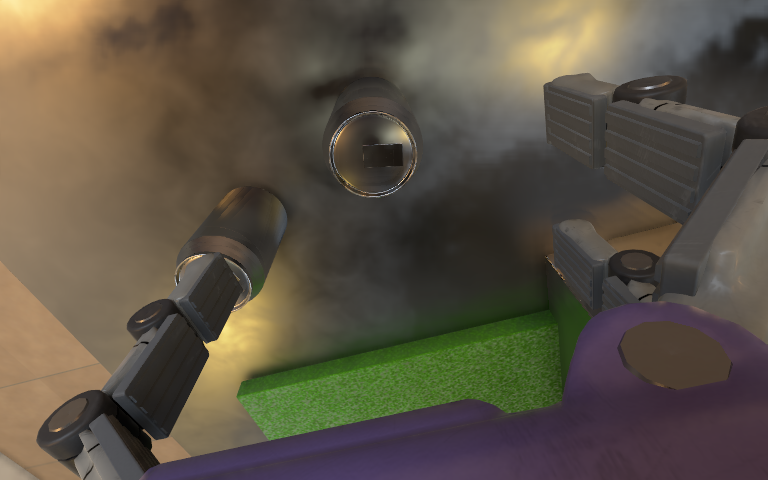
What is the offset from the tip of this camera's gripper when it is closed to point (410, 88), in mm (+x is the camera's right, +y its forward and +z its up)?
(23, 170, 124)

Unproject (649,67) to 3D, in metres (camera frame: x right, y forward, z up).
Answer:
(0.224, 0.316, 0.145)

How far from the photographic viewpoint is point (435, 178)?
1.177 ft

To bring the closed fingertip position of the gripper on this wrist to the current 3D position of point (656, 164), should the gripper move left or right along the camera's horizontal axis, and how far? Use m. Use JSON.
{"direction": "right", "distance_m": 0.057}

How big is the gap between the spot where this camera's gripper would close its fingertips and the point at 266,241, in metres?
0.176

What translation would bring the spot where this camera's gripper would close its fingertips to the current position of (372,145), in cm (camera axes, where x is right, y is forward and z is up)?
(-0.7, 7.4, 5.2)

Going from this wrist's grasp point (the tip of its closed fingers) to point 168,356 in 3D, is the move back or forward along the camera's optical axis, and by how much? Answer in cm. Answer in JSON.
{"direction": "back", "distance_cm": 3.8}

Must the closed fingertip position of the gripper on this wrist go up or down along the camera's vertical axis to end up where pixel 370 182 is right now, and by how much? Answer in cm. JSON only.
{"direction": "up", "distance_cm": 3.2}

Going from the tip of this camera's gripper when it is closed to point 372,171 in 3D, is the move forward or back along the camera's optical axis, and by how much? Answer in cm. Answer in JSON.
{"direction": "forward", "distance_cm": 8.4}

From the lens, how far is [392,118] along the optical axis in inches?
8.48

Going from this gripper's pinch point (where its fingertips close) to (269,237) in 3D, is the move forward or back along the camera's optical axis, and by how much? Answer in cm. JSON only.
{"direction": "forward", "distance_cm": 15.7}

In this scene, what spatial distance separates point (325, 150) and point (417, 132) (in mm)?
57

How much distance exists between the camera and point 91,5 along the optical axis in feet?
0.919

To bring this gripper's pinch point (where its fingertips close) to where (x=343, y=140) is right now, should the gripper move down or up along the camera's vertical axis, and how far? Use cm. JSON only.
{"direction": "up", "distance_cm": 5.5}

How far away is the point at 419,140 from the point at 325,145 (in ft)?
0.189

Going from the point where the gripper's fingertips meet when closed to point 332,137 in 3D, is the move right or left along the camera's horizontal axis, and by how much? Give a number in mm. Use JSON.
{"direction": "left", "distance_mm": 30}

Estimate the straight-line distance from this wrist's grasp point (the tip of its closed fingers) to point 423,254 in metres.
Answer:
0.259

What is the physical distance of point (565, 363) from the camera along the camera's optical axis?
43.7cm

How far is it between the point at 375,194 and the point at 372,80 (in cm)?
10.0

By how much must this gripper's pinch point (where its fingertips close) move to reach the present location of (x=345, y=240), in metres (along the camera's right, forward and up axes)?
(-0.040, 0.243, -0.005)
